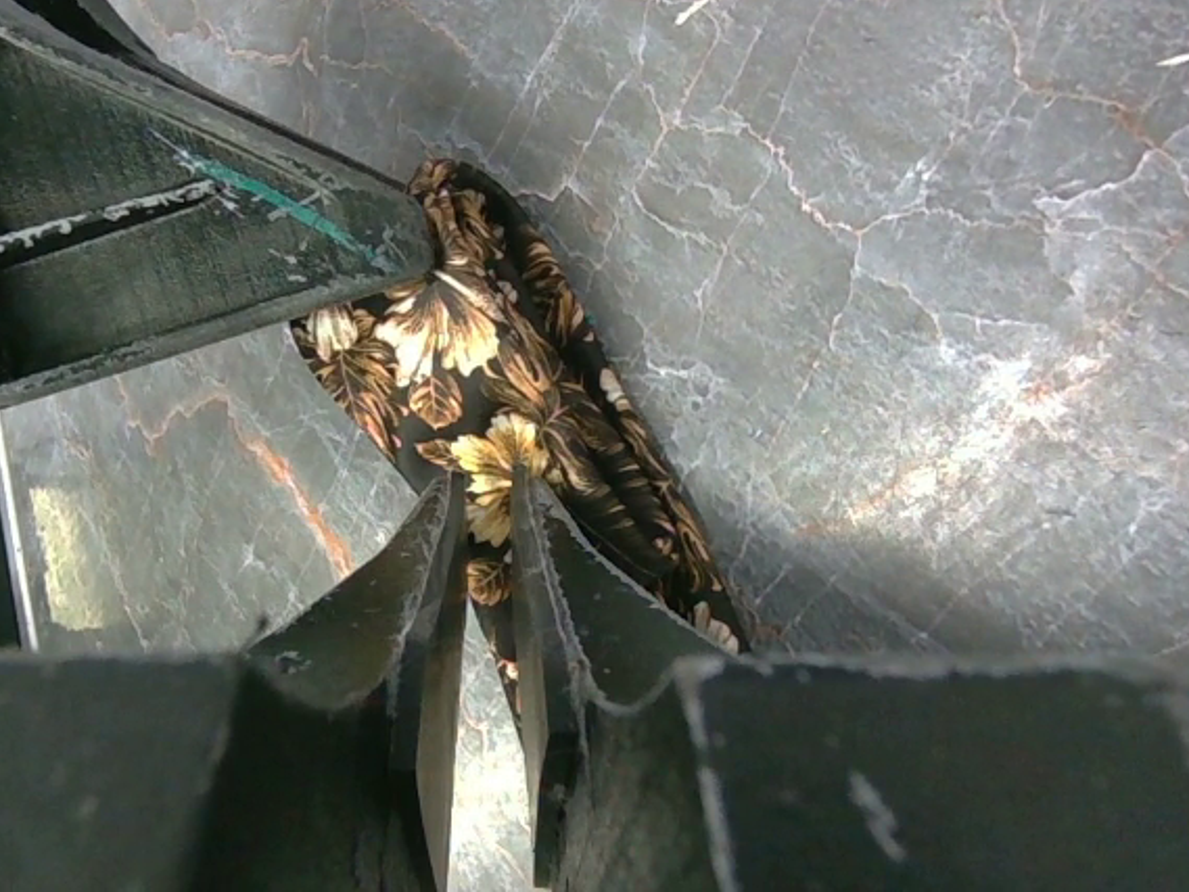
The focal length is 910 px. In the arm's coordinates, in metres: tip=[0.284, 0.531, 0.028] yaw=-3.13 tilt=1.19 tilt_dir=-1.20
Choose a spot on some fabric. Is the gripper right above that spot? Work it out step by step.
Fabric: pixel (460, 364)
Where the gripper would land: (487, 495)
Gap right in the picture ≈ 0.002 m
Gap up in the picture ≈ 0.021 m
Picture right, in the arm's axes = (cos(yaw), sin(yaw)) = (cos(-3.13), sin(-3.13)) = (-1.000, -0.012)
Picture up, in the arm's axes = (-sin(yaw), cos(yaw)) = (0.012, -1.000)
Move = gap right * picture right + gap up * picture up = 0.002 * (-1.000, -0.012) + 0.021 * (0.012, -1.000) = (-0.002, -0.021) m
Target = tip + move = (0.284, 0.531) + (-0.002, -0.021) = (0.282, 0.510) m
Length of the move = sqrt((-0.002)^2 + (-0.021)^2) = 0.021 m
Lined up (within 0.02 m)? 0.021 >= 0.02, so no
